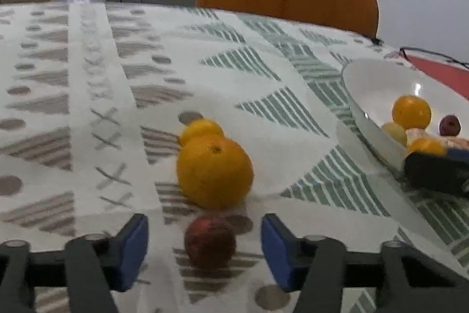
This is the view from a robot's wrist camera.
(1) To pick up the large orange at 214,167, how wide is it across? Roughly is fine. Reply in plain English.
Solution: 4 centimeters or so.
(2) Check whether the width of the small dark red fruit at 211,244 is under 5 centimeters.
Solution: Yes.
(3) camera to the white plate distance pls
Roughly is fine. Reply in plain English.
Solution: Its depth is about 34 centimeters.
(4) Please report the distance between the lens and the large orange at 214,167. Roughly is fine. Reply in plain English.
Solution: Roughly 19 centimeters.
